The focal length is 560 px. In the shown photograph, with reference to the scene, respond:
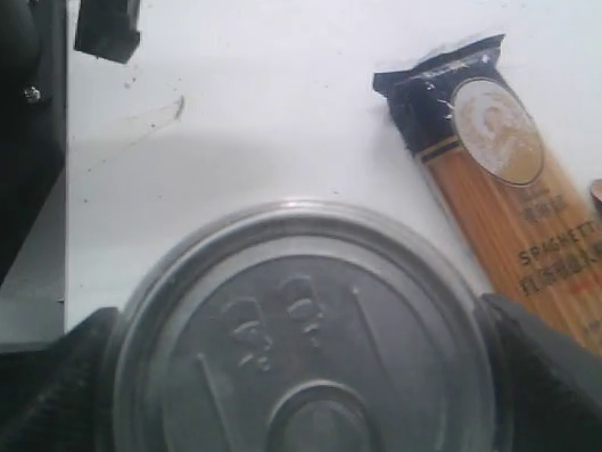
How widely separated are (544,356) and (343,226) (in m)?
0.04

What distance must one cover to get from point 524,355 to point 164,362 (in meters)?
0.06

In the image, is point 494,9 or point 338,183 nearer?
point 338,183

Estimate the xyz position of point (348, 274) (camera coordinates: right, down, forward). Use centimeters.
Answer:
(0.9, 0.9, 10.8)

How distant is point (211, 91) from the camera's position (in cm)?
36.7

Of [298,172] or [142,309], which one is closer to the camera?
[142,309]

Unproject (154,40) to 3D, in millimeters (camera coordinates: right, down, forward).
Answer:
(-100, -127, 376)

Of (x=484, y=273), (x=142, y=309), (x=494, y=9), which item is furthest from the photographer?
(x=494, y=9)

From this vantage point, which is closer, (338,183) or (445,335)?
(445,335)

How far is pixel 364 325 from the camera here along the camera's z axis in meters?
0.11

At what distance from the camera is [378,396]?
0.345 feet

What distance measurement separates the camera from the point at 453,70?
13.98 inches

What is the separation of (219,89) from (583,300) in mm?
253

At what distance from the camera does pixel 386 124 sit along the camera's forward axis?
373mm

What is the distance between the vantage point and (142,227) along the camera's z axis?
0.33m

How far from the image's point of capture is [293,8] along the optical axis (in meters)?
0.40

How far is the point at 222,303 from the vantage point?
0.11 metres

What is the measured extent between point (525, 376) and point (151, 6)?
0.37 m

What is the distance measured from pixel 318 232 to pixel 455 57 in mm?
291

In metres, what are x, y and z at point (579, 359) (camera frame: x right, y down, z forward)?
(0.044, 0.021, 0.091)

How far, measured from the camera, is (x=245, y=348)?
105 millimetres

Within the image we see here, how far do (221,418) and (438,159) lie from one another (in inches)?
10.65

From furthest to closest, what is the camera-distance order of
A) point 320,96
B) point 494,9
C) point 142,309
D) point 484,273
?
point 494,9
point 320,96
point 484,273
point 142,309
